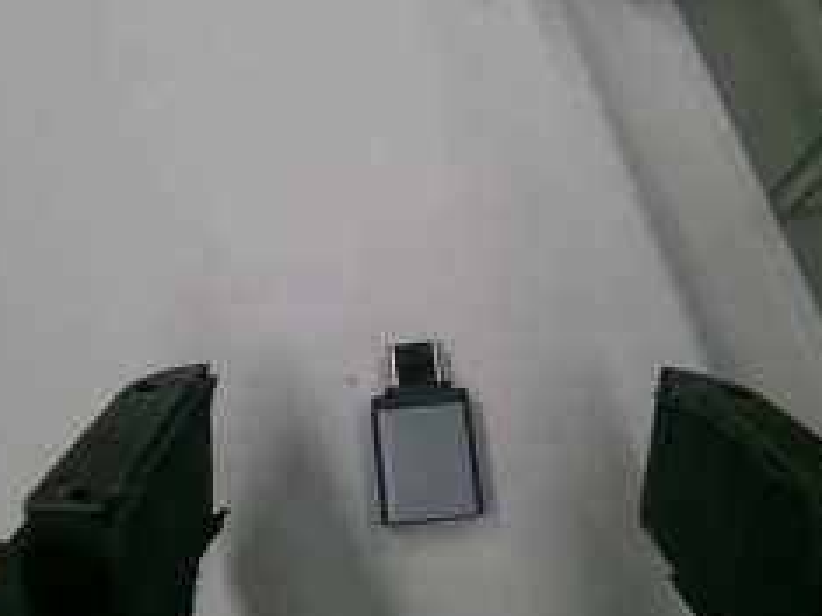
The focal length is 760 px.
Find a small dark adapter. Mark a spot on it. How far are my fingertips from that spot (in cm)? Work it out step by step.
Where the fingertips would meet: at (415, 404), depth ≈ 11.2 cm
Small dark adapter: at (421, 411), depth ≈ 10.9 cm
Ahead = object depth - fingertip depth = 10.9 - 11.2 = -0.3 cm
Right of the fingertips ≈ 0.1 cm
Down from the fingertips ≈ 0.1 cm
Total distance = sqrt(ahead^2 + right^2 + down^2) = sqrt((-0.3)^2 + 0.1^2 + 0.1^2) = 0.3 cm
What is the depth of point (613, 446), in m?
0.112
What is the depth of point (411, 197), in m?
0.125
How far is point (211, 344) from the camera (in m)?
0.121
